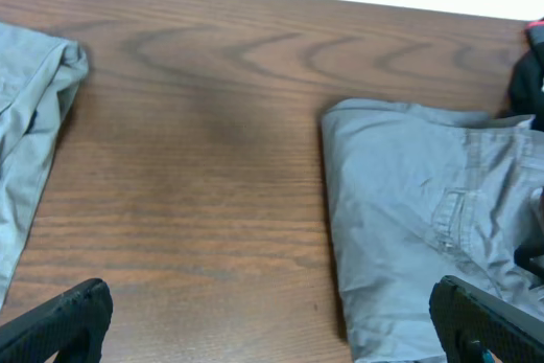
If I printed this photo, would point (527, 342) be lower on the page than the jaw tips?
Yes.
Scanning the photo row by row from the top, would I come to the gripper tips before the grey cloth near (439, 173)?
No.
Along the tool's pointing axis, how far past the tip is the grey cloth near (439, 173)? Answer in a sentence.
The axial distance from the jaws to the grey cloth near (439, 173) is 0.249 meters.
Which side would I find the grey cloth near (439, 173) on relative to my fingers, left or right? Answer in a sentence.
Compared with the jaws, the grey cloth near (439, 173) is off to the right.
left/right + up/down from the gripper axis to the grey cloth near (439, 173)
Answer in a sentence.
Aligning the claw with the grey cloth near (439, 173) in gripper coordinates takes 0.174 meters to the right and 0.082 meters down.
